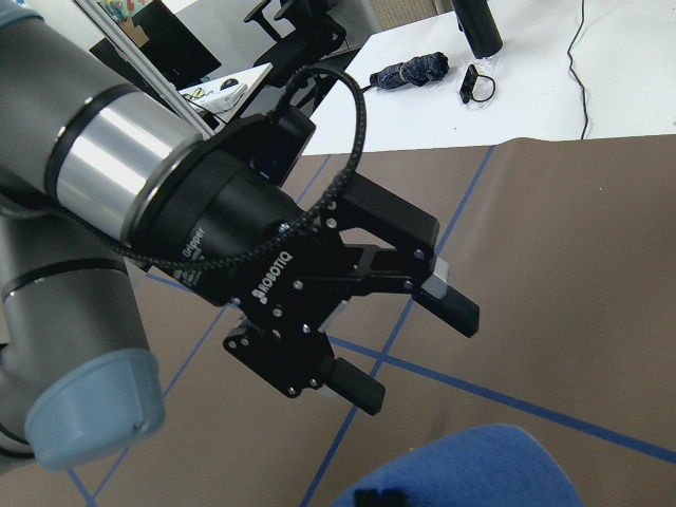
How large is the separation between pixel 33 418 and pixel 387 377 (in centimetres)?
44.0

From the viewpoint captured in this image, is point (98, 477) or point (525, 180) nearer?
point (525, 180)

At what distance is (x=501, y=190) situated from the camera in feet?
2.415

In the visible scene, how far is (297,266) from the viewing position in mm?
274

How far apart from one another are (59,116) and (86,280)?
0.107 metres

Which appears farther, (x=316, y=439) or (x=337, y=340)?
(x=337, y=340)

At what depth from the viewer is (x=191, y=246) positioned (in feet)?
0.878

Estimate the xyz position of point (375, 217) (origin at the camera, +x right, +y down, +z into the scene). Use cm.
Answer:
(1.9, -1.9, 26.3)

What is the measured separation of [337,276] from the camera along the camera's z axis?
276 mm

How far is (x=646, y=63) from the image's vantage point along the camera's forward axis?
87.2 centimetres

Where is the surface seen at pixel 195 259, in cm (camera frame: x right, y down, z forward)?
(-7.9, 0.4, 26.9)

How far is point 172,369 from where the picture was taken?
3.088 ft

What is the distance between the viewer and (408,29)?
154.5cm

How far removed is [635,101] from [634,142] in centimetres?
23.9

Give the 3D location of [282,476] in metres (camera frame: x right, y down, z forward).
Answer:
(-0.075, 0.296, 0.642)

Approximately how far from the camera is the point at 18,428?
0.302 m

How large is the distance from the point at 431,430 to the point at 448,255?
259 mm

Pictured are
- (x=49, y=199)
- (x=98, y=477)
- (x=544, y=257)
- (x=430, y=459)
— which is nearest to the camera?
(x=430, y=459)

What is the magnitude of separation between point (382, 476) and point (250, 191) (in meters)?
0.168

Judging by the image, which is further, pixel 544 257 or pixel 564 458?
pixel 544 257

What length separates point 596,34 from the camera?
100.2 centimetres

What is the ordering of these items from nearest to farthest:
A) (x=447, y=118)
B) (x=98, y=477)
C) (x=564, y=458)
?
(x=564, y=458), (x=98, y=477), (x=447, y=118)

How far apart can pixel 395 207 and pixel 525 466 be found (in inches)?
5.77
